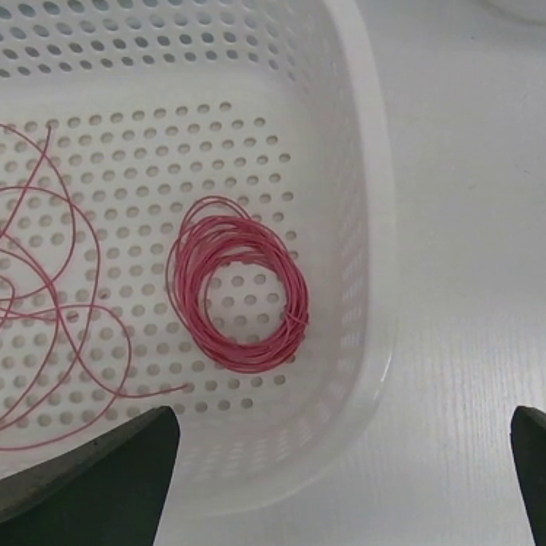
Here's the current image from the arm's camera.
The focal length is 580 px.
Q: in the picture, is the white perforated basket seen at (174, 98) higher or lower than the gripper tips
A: higher
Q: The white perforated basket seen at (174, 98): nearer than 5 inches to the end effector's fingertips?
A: no
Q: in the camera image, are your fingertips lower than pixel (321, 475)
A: no
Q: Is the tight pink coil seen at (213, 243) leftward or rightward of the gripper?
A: left
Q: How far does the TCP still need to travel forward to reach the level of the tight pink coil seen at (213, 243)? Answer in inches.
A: about 5.8 inches
